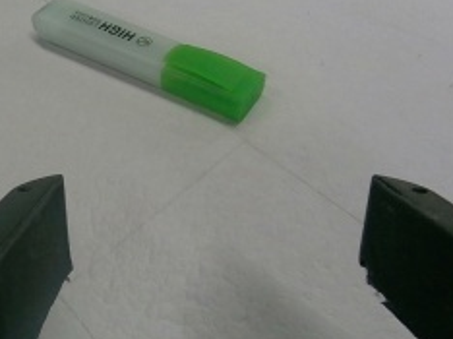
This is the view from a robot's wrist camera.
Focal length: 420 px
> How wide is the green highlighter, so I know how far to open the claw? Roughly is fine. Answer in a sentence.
A grasp on the green highlighter requires a jaw opening of about 2 cm.
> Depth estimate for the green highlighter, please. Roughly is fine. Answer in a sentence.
The green highlighter appears at a camera distance of 18 cm.
